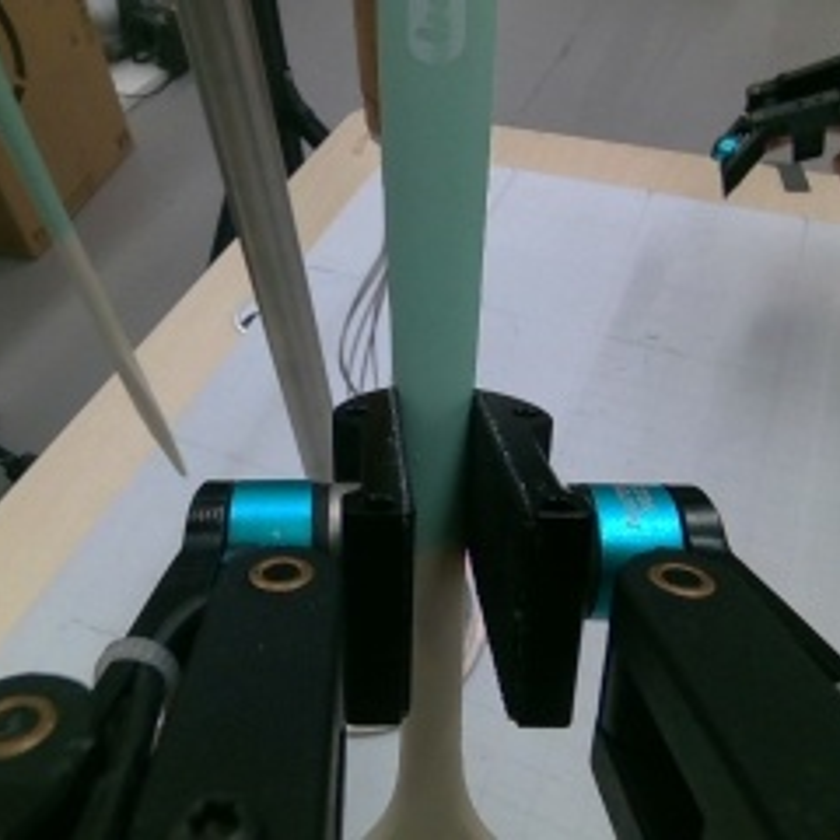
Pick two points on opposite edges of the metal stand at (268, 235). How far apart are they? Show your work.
Actual size ≈ 1.8 cm
Edges: (242, 243), (296, 228)
Apparent size = √((296 - 242)² + (243 - 228)²) = 56 px
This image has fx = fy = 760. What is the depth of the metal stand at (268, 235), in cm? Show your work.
Depth = focal length · actual size / apparent size = 760 · 1.8 / 56 = 24.4 cm
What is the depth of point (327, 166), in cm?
78.2
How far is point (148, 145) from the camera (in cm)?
206.6
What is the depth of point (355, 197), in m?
0.711
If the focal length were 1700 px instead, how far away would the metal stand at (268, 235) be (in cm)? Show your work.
Depth = focal length · actual size / apparent size = 1700 · 1.8 / 56 = 54.6 cm
